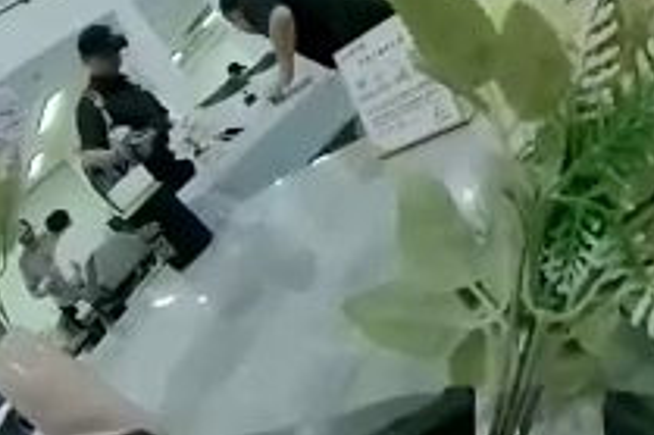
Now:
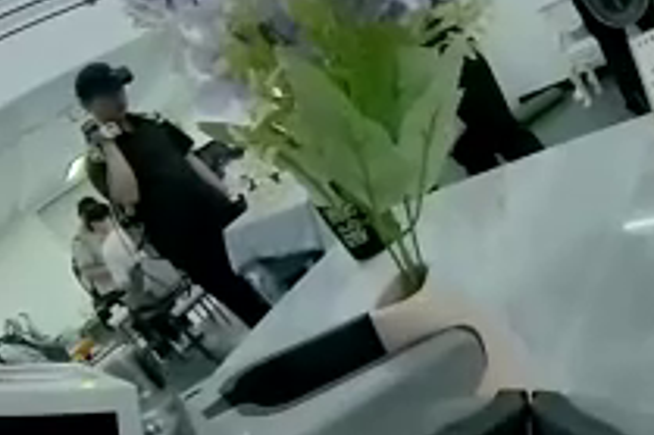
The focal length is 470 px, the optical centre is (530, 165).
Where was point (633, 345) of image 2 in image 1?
[218, 388]
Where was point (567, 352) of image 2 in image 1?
[195, 384]
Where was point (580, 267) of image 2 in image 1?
[250, 299]
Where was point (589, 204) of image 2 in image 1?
[300, 228]
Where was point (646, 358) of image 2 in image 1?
[215, 402]
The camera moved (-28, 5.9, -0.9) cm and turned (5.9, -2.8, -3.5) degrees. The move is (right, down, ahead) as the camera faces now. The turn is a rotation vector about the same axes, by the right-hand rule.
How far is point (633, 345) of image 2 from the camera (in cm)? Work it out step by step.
In image 1: (218, 388)
Lens distortion: too large to triangulate
Estimated depth ~ 28.1 cm
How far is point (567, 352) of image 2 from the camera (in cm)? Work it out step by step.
In image 1: (195, 384)
Lens distortion: too large to triangulate
Estimated depth ~ 30.4 cm
